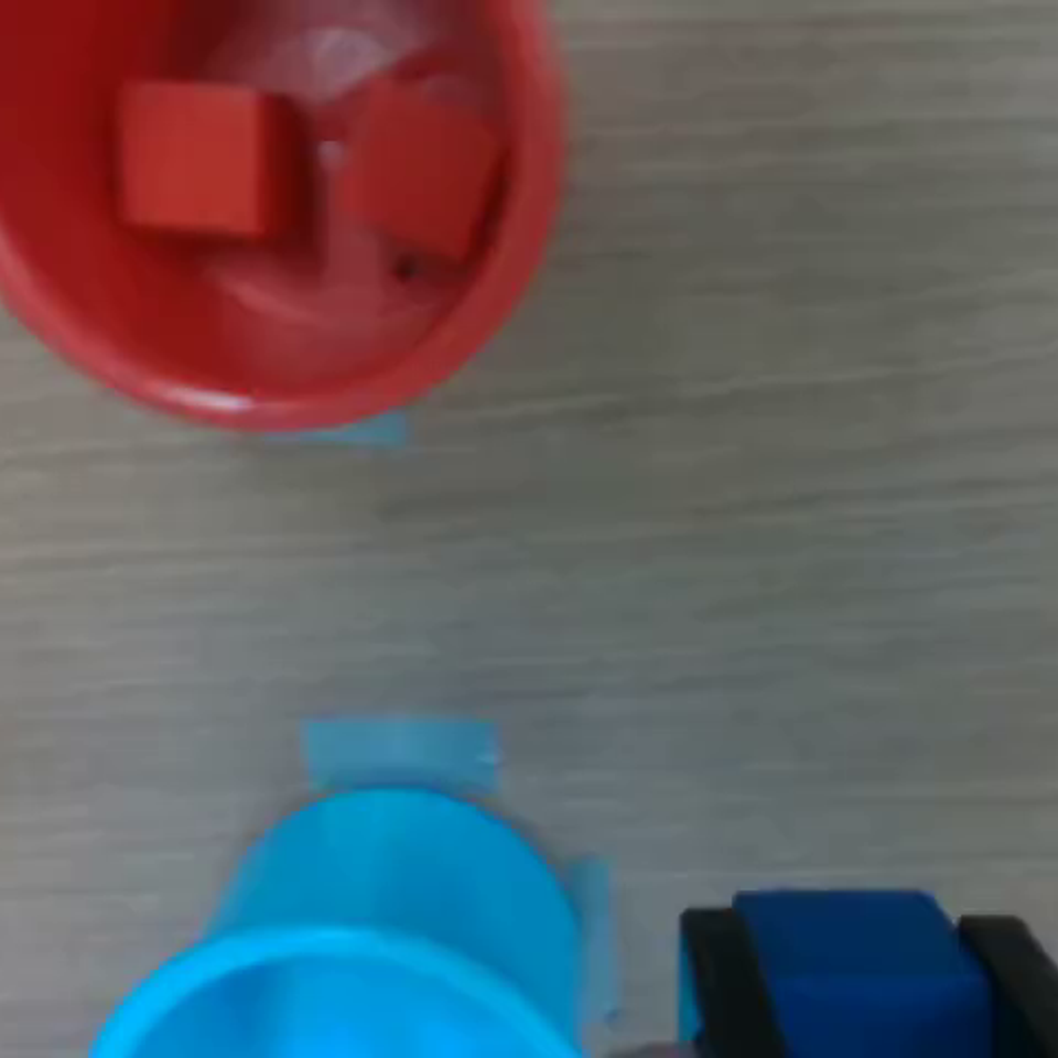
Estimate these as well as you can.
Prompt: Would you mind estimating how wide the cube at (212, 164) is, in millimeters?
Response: roughly 36 millimeters

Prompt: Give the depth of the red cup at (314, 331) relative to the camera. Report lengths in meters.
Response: roughly 0.274 meters

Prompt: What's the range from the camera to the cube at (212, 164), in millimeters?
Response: roughly 242 millimeters

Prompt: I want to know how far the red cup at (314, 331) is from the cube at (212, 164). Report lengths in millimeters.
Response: roughly 42 millimeters

